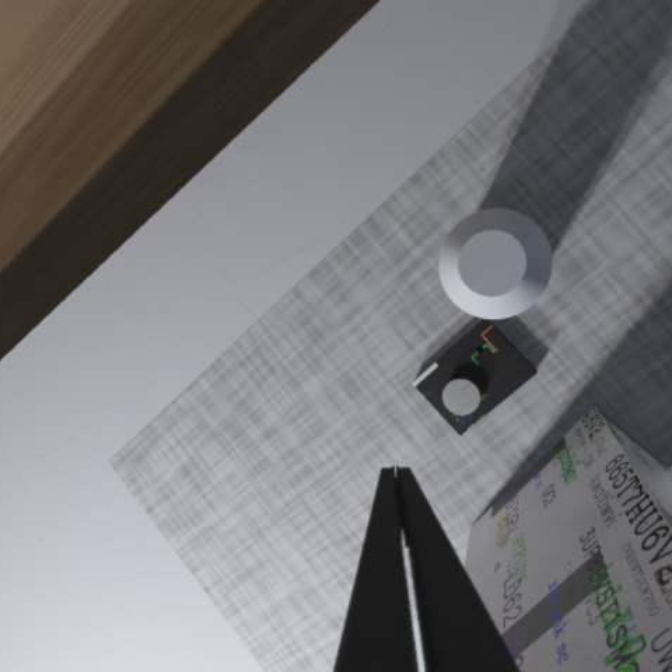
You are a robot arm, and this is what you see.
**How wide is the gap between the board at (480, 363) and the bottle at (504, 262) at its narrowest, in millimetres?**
about 7 mm

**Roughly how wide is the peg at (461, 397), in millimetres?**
about 26 mm

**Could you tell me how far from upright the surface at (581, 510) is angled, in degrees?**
about 0 degrees

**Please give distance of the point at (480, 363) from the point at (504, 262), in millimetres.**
about 143 mm

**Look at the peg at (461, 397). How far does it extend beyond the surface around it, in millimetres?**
about 9 mm

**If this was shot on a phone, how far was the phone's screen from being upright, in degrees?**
about 70 degrees

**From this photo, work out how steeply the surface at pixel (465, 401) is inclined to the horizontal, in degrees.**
about 0 degrees

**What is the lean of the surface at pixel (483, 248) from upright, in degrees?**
about 90 degrees

